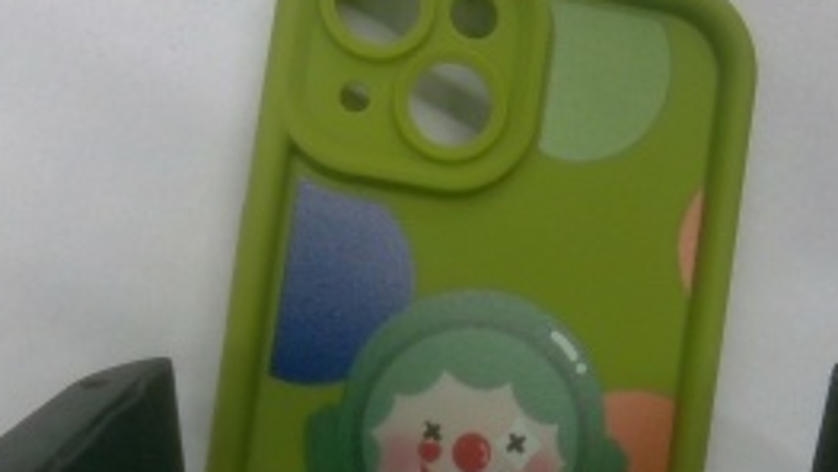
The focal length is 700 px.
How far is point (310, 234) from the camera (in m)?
0.103
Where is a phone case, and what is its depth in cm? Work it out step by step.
Location: (482, 275)
Edges: (230, 317), (713, 384)
Apparent size = sqrt((713 - 230)^2 + (384 - 317)^2) = 488 px
Real size: about 7.5 cm
Distance = focal length * real size / apparent size = 700 * 7.5 / 488 = 10.8 cm
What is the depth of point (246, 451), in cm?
10.3
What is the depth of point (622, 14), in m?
0.109
